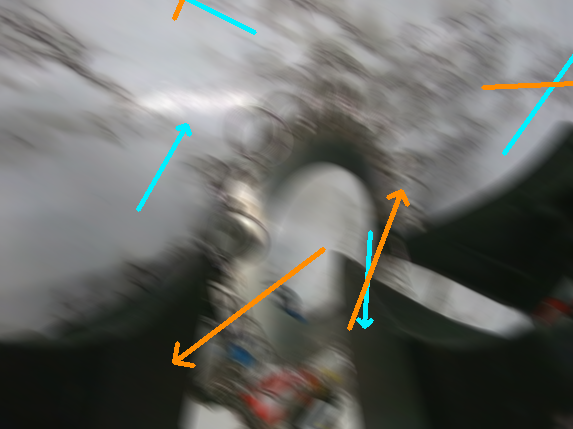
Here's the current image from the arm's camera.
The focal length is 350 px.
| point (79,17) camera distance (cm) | 10.9 |
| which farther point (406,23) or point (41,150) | point (406,23) |
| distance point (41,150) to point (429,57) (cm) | 22.9 |
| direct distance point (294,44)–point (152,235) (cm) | 10.7 |
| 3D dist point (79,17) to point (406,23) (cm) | 18.1 |
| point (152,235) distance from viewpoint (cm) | 13.6 |
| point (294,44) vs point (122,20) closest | point (122,20) |
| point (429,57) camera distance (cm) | 23.3 |
